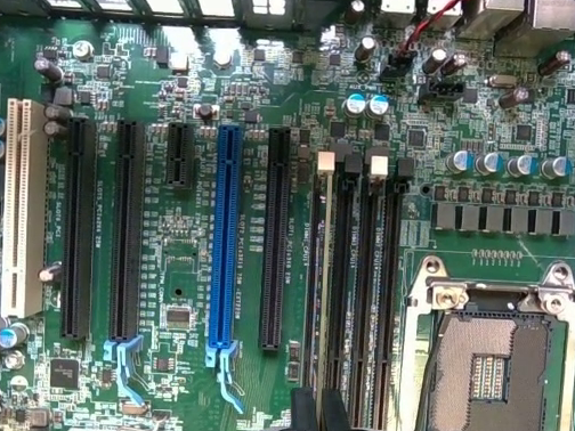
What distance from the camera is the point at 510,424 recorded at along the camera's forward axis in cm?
19.1

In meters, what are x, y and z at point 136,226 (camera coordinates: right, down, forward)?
(-0.063, 0.005, 0.187)

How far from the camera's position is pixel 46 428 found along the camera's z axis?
187 mm

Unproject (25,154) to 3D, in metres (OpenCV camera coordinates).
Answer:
(-0.102, -0.024, 0.174)

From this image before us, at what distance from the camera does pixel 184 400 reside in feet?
0.62

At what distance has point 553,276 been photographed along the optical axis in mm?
194

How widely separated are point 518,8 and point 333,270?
120 mm

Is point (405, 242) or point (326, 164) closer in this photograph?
point (326, 164)

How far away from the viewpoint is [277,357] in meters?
0.19

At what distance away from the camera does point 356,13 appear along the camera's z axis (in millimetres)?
182

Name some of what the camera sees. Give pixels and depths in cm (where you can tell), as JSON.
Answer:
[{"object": "open processor socket", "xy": [493, 372], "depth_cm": 19.2}, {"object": "ram", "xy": [323, 299]}]

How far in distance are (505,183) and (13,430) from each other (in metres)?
0.24

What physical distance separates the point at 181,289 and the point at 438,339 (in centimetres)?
11.2

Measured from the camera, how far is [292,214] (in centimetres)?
19.1

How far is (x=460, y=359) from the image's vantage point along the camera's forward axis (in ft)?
0.63

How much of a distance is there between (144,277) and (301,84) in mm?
106
